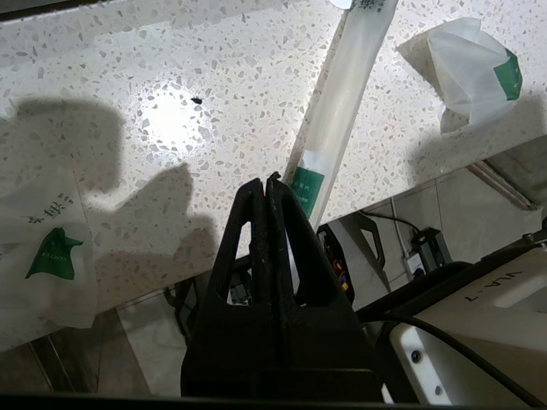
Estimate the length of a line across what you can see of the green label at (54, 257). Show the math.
Actual size ≈ 1.8 cm
Endpoints: (38, 251), (72, 265)
Size in pixels = sqrt((72 - 38)^2 + (265 - 251)^2) = 37 px
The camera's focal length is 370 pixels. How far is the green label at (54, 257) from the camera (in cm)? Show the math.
Depth = focal length * actual size / size in pixels = 370 * 1.8 / 37 = 18.0 cm
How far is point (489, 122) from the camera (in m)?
0.276
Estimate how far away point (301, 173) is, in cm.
22.2
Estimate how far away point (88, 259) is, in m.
0.203
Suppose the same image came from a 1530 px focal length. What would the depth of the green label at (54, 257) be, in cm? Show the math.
Depth = focal length * actual size / size in pixels = 1530 * 1.8 / 37 = 74.4 cm
